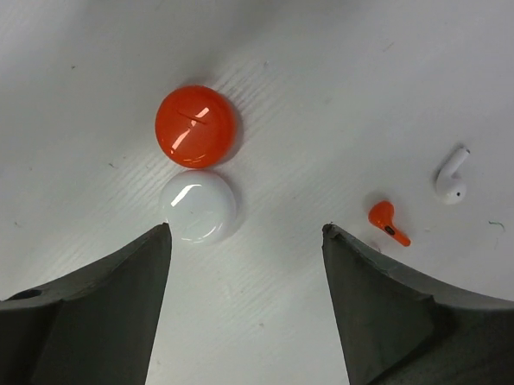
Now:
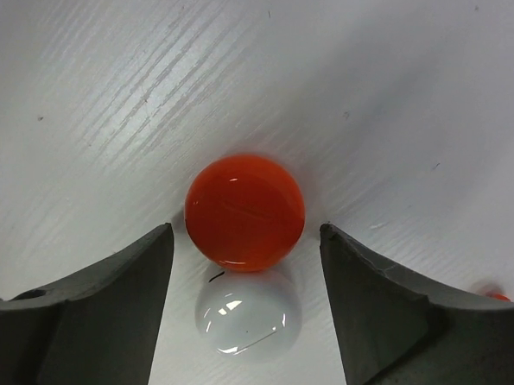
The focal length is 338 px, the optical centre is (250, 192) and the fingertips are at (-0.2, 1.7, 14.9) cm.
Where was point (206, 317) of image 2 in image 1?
[165, 198]
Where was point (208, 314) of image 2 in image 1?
[166, 196]
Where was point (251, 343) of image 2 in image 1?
[194, 223]
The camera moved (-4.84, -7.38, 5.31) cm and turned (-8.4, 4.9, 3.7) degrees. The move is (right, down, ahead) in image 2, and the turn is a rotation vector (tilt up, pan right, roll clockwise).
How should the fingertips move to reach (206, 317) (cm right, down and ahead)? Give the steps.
Match in image 1: (165, 198)
Lens distortion: small
Corrected for the turn = (165, 198) rotated by (8.4, -4.9, -3.7) degrees = (132, 154)
Shift in y = 154 - 317 = -163 px
Pixels from centre = 154 - 192 = -38 px
Depth = (focal length * move down - pixels from centre * move ahead) / shift = (338 * (-7.38) - (-38) * 5.31) / (-163) = (-2494.44 - (-201.78)) / (-163) = -2292.66 / (-163) = 14.1 cm
Right of the camera = (x - centre x) * depth / focal length = (206 - 250) * 14.1 / 338 = -1.8 cm
Down from the camera = (y - centre y) * depth / focal length = (317 - 192) * 14.1 / 338 = 5.2 cm
From the fingertips = (right, down, depth) - fingertips = (-1.8, 5.2, 14.1) - (-0.2, 1.7, 14.9) = (-1.6, 3.5, -0.8) cm
Is that point where the fingertips would close? maybe
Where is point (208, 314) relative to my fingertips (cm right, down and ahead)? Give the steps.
Match in image 1: (166, 196)
Lens distortion: small
Corrected for the turn = (166, 196) rotated by (8.4, -4.9, -3.7) degrees = (133, 152)
Shift in y = 152 - 314 = -162 px
Pixels from centre = 152 - 192 = -40 px
Depth = (focal length * move down - pixels from centre * move ahead) / shift = (338 * (-7.38) - (-40) * 5.31) / (-162) = (-2494.44 - (-212.4)) / (-162) = -2282.04 / (-162) = 14.1 cm
Right of the camera = (x - centre x) * depth / focal length = (208 - 250) * 14.1 / 338 = -1.8 cm
Down from the camera = (y - centre y) * depth / focal length = (314 - 192) * 14.1 / 338 = 5.1 cm
From the fingertips = (right, down, depth) - fingertips = (-1.8, 5.1, 14.1) - (-0.2, 1.7, 14.9) = (-1.6, 3.4, -0.8) cm
Is that point where the fingertips would close? maybe
